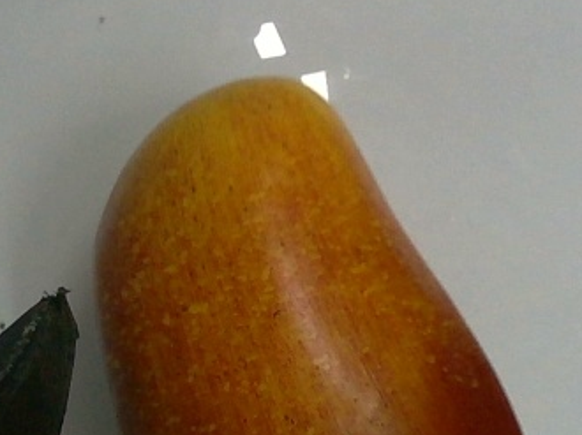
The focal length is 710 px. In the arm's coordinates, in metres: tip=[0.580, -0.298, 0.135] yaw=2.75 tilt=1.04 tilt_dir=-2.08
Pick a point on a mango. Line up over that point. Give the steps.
Mango: pixel (314, 414)
Where the gripper would land: (358, 327)
Error right in the picture ≈ -0.007 m
Error up in the picture ≈ -0.012 m
Picture right, in the arm's axes = (cos(yaw), sin(yaw)) = (cos(2.75), sin(2.75)) = (-0.924, 0.382)
Picture up, in the arm's axes = (-sin(yaw), cos(yaw)) = (-0.382, -0.924)
Move = error right × picture right + error up × picture up = -0.007 × (-0.924, 0.382) + (-0.012) × (-0.382, -0.924) = (0.011, 0.008) m
Target = tip + move = (0.580, -0.298) + (0.011, 0.008) = (0.591, -0.290) m
Length of the move = √(0.011² + 0.008²) = 0.014 m
Already lined up (within 0.02 m)? 0.014 < 0.02, so yes
